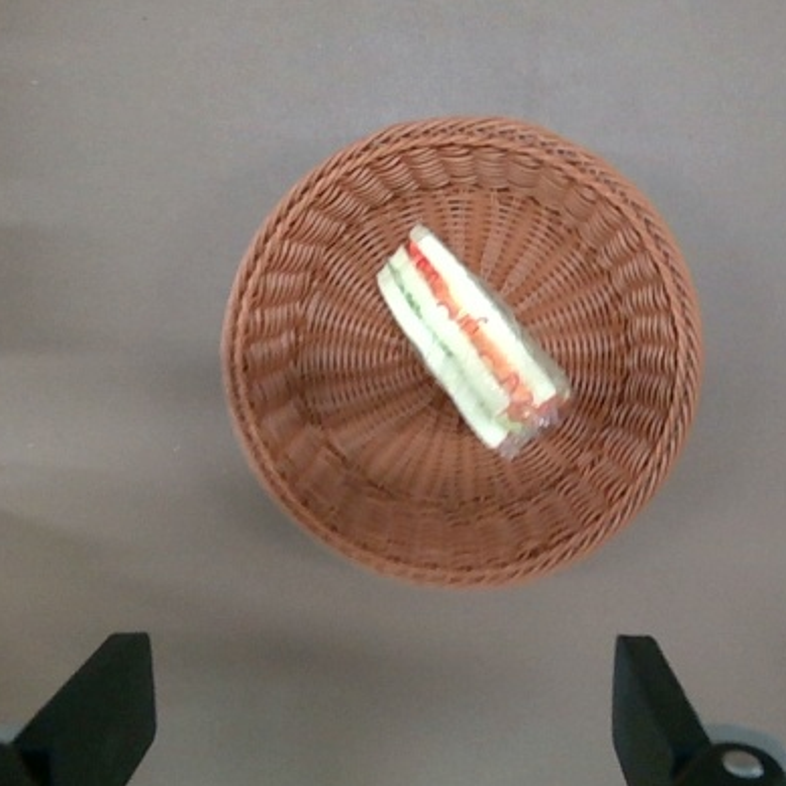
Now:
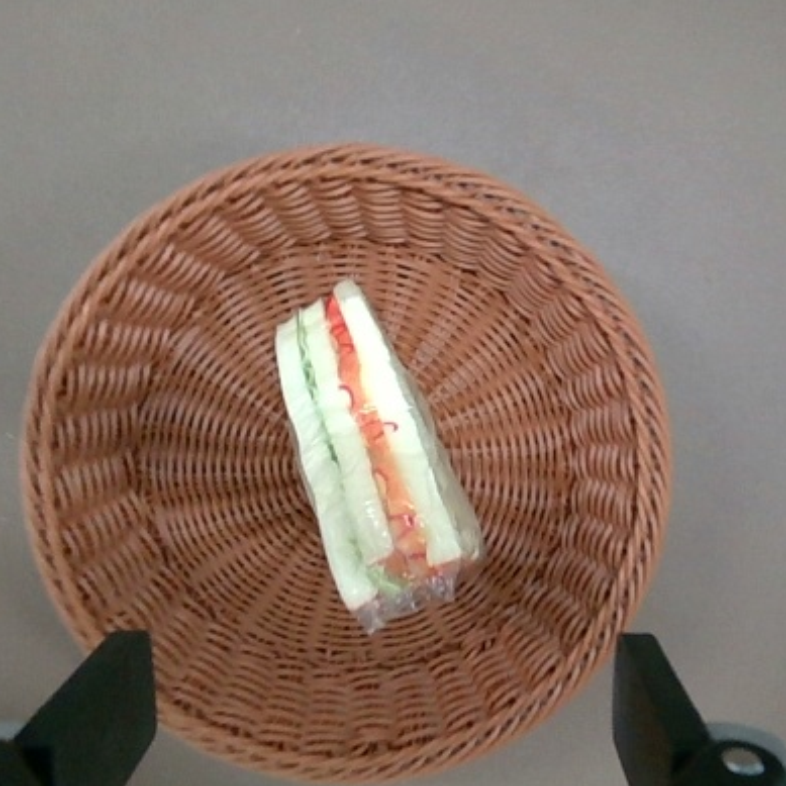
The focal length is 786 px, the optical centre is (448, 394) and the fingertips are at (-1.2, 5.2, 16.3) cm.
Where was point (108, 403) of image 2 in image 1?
[274, 366]
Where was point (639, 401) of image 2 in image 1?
[656, 249]
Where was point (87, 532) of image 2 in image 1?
[291, 459]
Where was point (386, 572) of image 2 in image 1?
[510, 417]
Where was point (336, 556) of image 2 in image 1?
[473, 417]
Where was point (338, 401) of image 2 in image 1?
[439, 314]
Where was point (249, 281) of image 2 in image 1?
[344, 248]
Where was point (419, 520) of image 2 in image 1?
[521, 377]
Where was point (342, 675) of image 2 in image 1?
[497, 512]
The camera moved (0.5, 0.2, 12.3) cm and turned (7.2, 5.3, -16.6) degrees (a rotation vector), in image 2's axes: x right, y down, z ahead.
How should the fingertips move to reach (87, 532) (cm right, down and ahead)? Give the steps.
Same point in image 1: (291, 459)
Lens distortion: small
Without the rotation = (291, 459) rotated by (-7.2, -5.3, 16.6) degrees = (185, 501)
Disparity in x = 185 - 87 = 98 px
Pixels from centre = 185 - 448 = -263 px
Depth = (focal length · move right - pixels from centre · move ahead) / disparity = (786 · 0.5 - (-263) · 12.3) / 98 = (393 - (-3234.9)) / 98 = 3627.9 / 98 = 37.0 cm
Right of the camera = (x - centre x) · depth / focal length = (87 - 448) · 37.0 / 786 = -17.0 cm
Down from the camera = (y - centre y) · depth / focal length = (532 - 394) · 37.0 / 786 = 6.5 cm
Offset = (right, down, depth) - fingertips = (-17.0, 6.5, 37.0) - (-1.2, 5.2, 16.3) = (-15.8, 1.3, 20.7) cm
Would the fingertips close on that exact spot? no
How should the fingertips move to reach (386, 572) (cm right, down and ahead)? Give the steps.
Same point in image 1: (510, 417)
Lens distortion: small
Without the rotation = (510, 417) rotated by (-7.2, -5.3, 16.6) degrees = (415, 522)
Disparity in y = 522 - 572 = -50 px
Pixels from centre = 522 - 394 = 128 px
Depth = (focal length · move down - pixels from centre · move ahead) / disparity = (786 · 0.2 - 128 · 12.3) / (-50) = (157.2 - 1574.4) / (-50) = -1417.2 / (-50) = 28.3 cm
Right of the camera = (x - centre x) · depth / focal length = (386 - 448) · 28.3 / 786 = -2.2 cm
Down from the camera = (y - centre y) · depth / focal length = (572 - 394) · 28.3 / 786 = 6.4 cm
Offset = (right, down, depth) - fingertips = (-2.2, 6.4, 28.3) - (-1.2, 5.2, 16.3) = (-1.0, 1.2, 12.0) cm
Would the fingertips close on that exact spot? no
